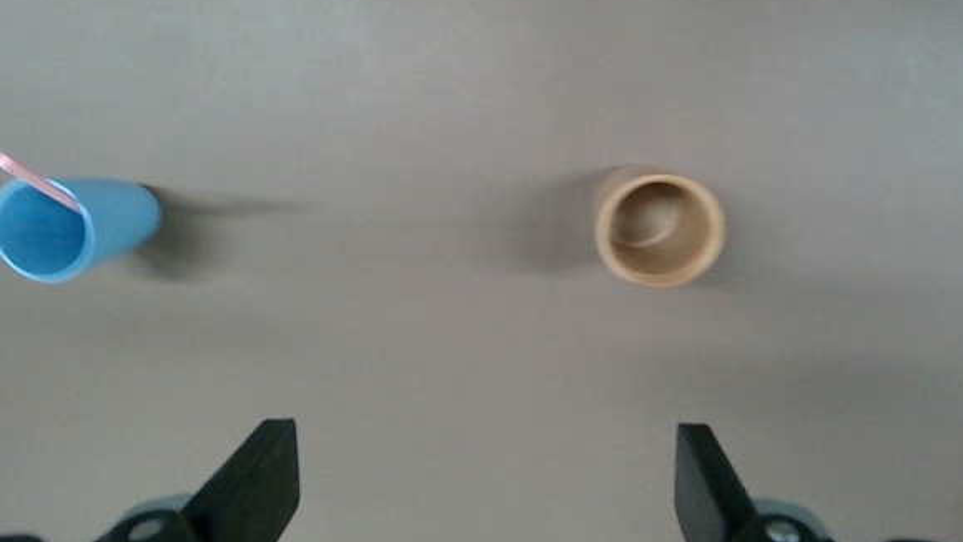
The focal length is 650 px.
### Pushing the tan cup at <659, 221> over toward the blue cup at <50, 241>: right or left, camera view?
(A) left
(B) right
A

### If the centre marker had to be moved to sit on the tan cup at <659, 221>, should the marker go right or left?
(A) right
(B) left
A

